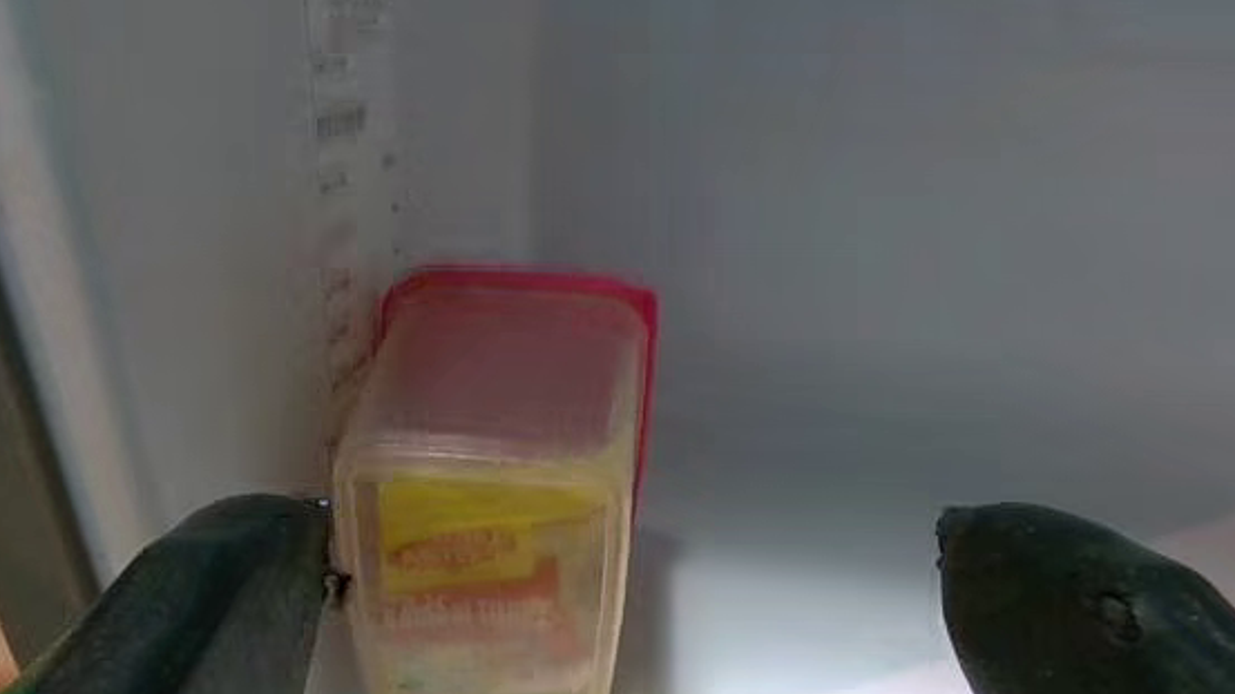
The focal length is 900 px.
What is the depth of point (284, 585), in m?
0.082
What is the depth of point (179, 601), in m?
0.068
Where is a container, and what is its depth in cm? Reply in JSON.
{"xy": [490, 456], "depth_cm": 16.8}
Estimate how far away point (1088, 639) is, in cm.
7.2
